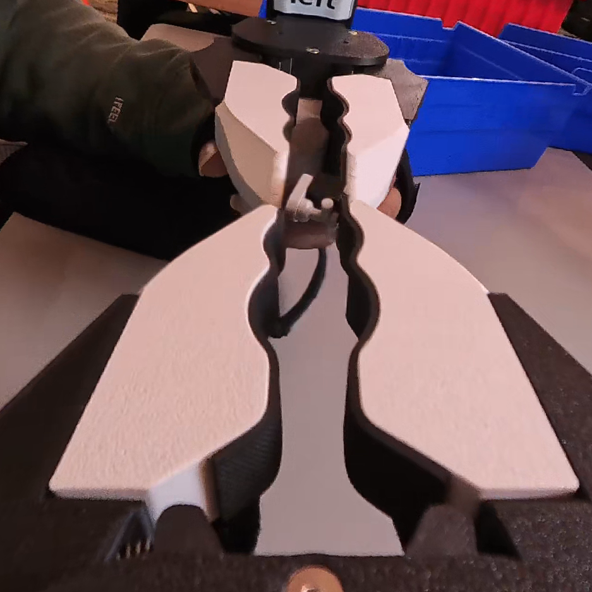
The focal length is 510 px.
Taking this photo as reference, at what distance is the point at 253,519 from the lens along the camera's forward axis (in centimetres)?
21.2

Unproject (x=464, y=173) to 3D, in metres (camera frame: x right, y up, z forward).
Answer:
(0.174, 0.131, 0.506)

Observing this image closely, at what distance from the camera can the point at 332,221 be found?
0.141 metres

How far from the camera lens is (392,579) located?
54mm

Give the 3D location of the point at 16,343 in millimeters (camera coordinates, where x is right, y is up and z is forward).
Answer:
(-132, -20, 251)

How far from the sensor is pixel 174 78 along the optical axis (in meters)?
0.317

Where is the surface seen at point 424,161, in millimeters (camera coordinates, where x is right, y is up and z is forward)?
(122, 131, 464)

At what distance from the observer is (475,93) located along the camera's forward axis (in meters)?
0.419

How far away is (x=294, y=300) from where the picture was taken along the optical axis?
0.314 metres

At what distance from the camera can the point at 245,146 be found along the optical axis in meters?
0.158

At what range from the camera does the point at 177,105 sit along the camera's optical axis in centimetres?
31.7

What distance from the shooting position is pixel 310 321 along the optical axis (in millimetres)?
302
